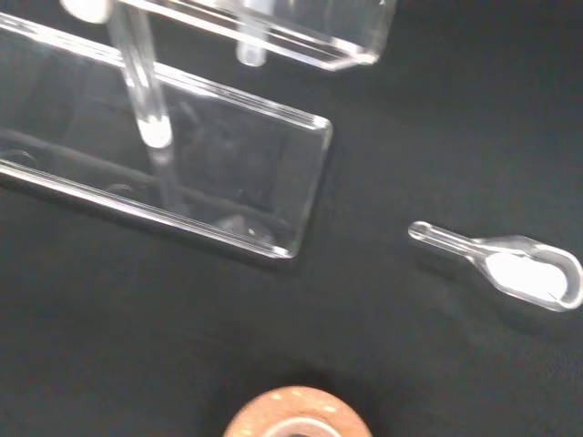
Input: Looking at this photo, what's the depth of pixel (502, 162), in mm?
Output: 366 mm.
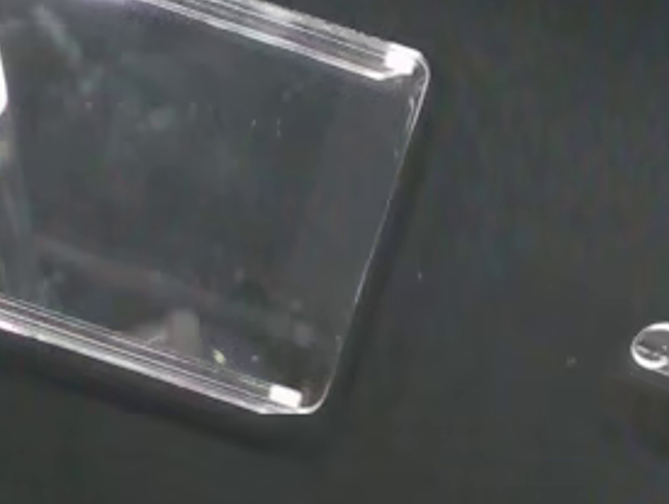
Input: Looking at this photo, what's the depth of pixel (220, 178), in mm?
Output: 348 mm.
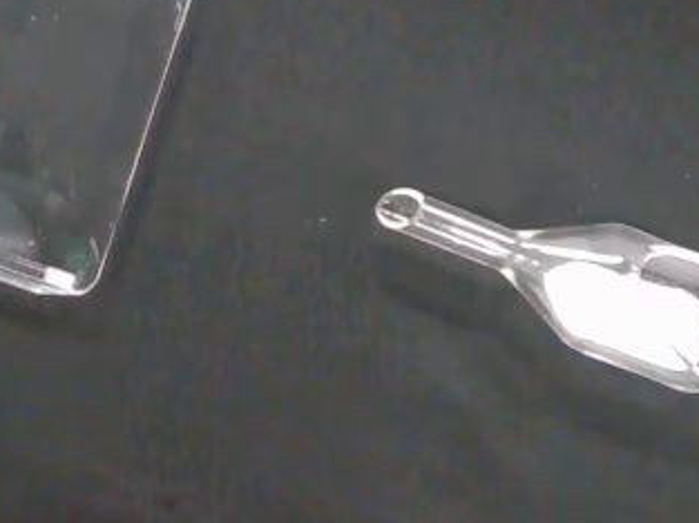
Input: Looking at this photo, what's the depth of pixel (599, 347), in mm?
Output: 370 mm.
